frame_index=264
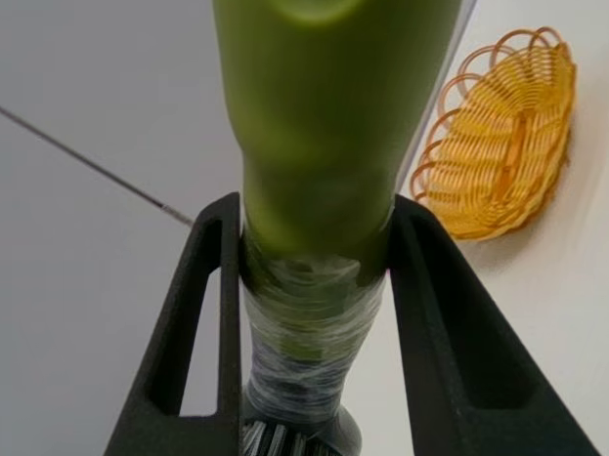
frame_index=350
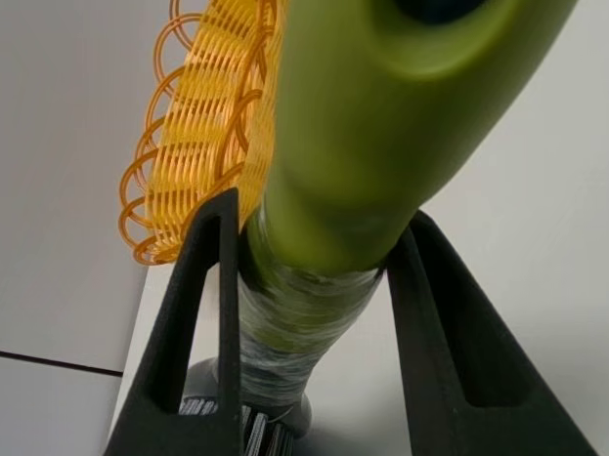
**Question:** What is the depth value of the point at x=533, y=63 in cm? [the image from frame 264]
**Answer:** 53.2 centimetres

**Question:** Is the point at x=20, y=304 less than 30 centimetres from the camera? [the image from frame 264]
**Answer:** No

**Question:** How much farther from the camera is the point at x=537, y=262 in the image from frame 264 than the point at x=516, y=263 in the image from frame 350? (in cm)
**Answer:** 27.2 centimetres

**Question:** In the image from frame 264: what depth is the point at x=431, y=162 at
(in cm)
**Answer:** 54.0 centimetres

